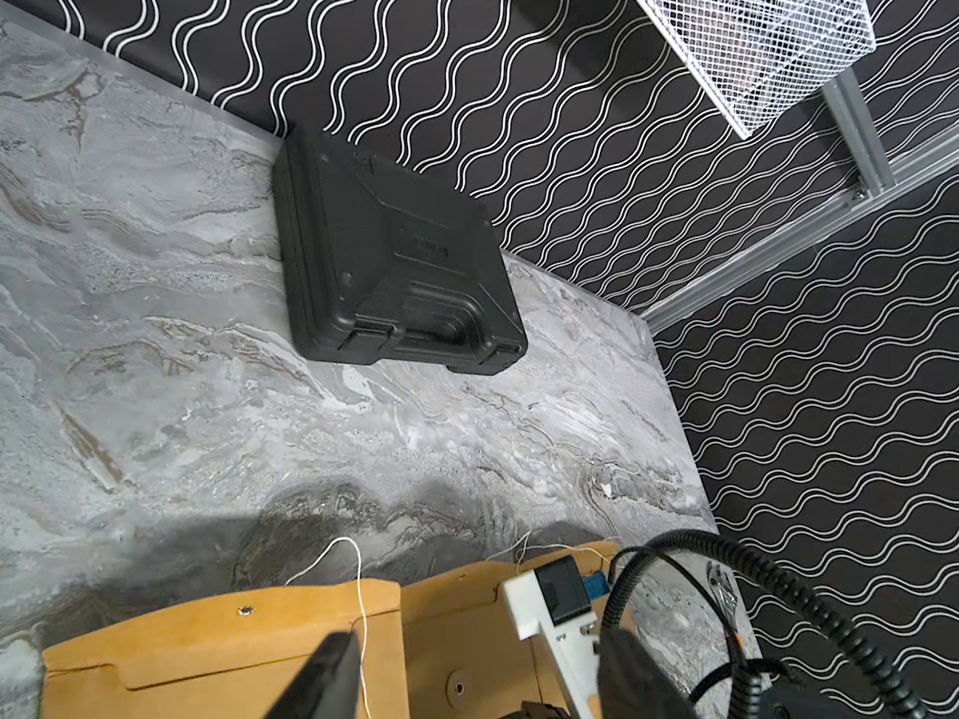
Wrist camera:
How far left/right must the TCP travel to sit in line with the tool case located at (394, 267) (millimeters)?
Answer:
left by 76 mm
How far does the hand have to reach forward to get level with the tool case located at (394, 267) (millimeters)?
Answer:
350 mm
